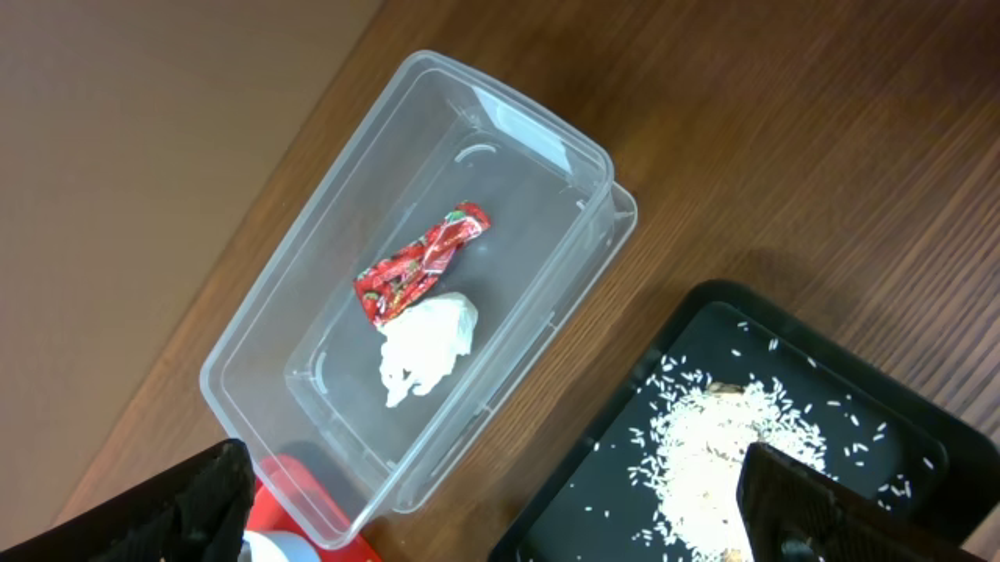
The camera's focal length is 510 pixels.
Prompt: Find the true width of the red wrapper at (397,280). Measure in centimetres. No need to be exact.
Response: 4 cm.

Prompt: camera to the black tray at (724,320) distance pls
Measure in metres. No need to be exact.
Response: 0.36 m.

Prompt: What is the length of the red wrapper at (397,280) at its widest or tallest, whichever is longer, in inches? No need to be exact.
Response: 5 in.

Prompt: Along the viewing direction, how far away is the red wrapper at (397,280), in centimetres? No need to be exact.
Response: 44 cm.

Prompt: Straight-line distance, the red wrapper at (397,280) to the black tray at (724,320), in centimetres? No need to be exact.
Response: 26 cm.

